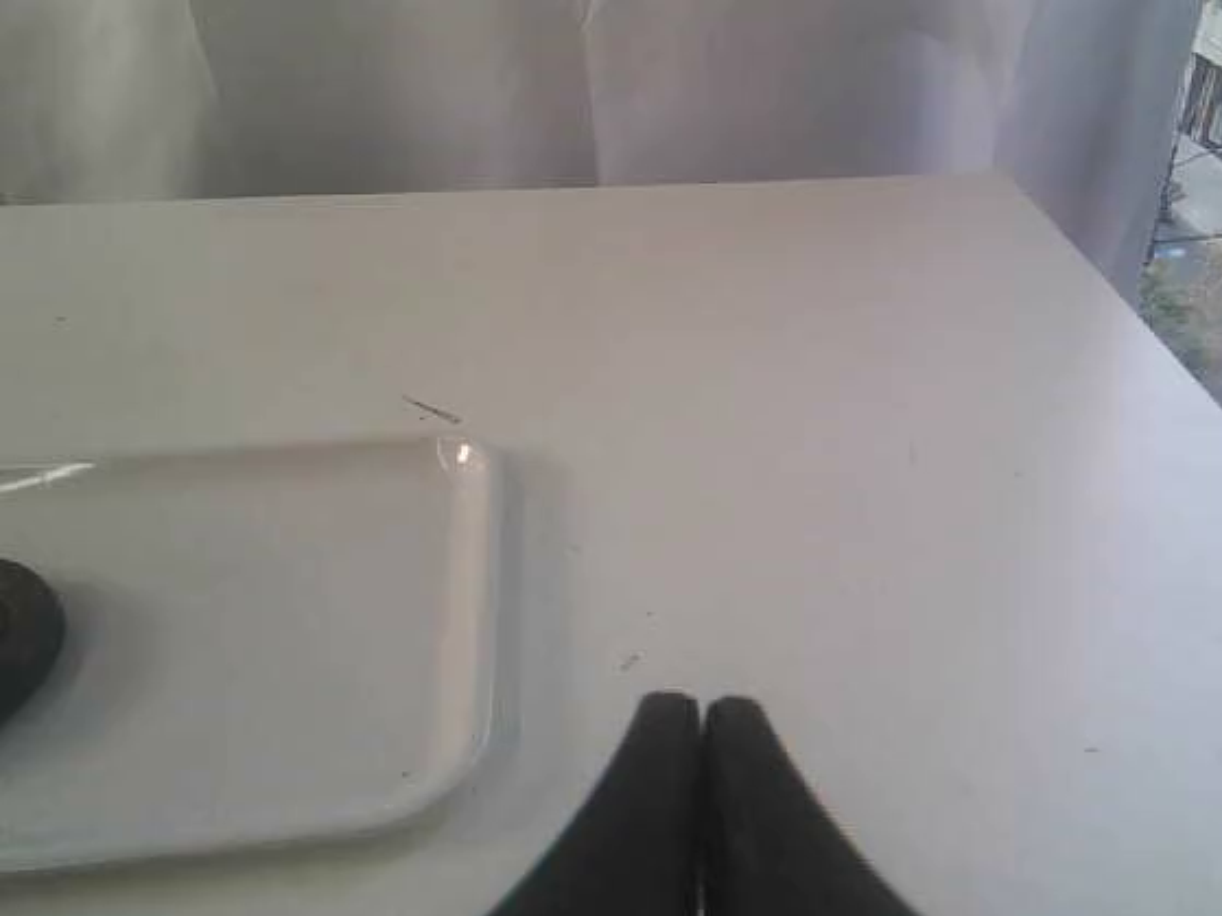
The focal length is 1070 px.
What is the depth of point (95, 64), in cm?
60.7
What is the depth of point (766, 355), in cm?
47.4
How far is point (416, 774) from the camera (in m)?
0.30
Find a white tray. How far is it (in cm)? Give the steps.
Location: (269, 678)
Edge pixels: (54, 666), (490, 636)
Span in the image = √((490 - 54)² + (666 - 636)²) = 437 px
Actual span ≈ 13.4 cm
Depth = focal length × actual span / span in the image = 1070 × 13.4 / 437 = 32.8 cm
